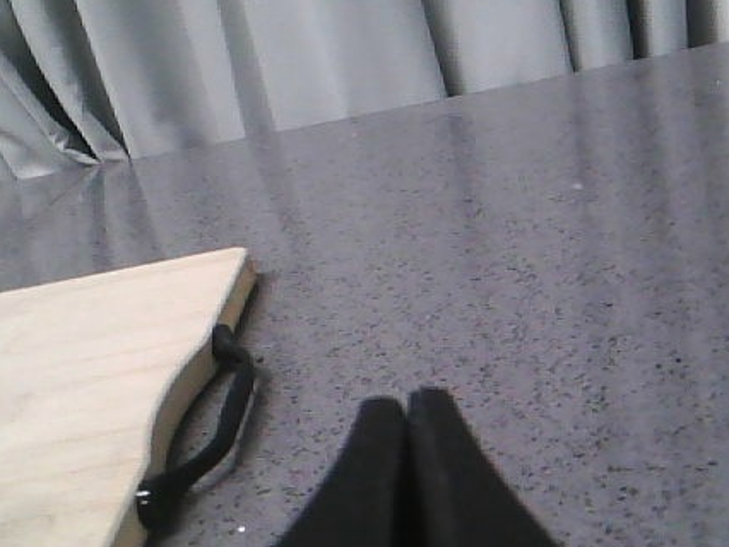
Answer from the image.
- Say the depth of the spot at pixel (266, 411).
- Roughly 326 millimetres.
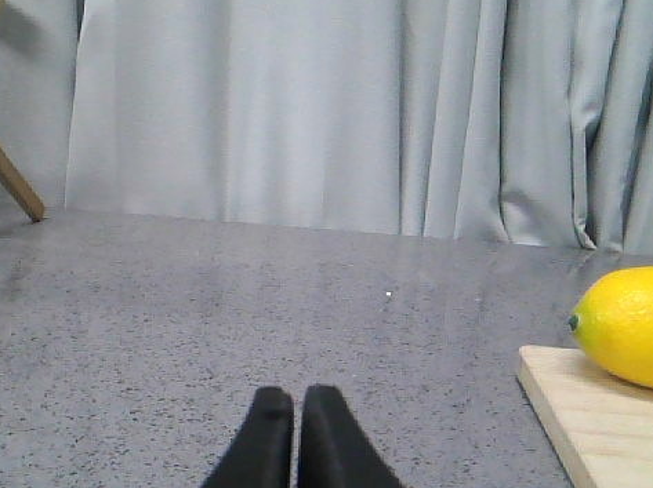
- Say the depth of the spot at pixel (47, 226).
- Roughly 679 millimetres.
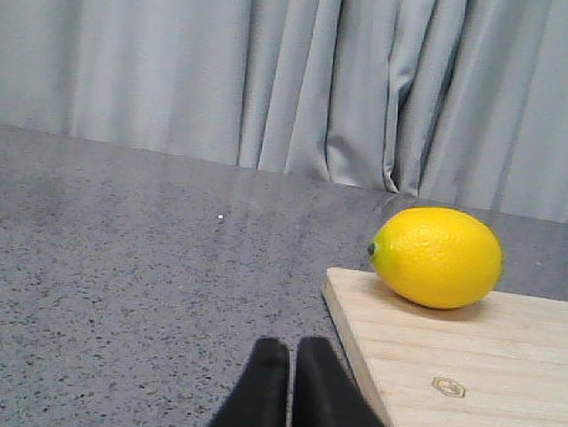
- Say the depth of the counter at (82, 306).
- Roughly 352 millimetres.
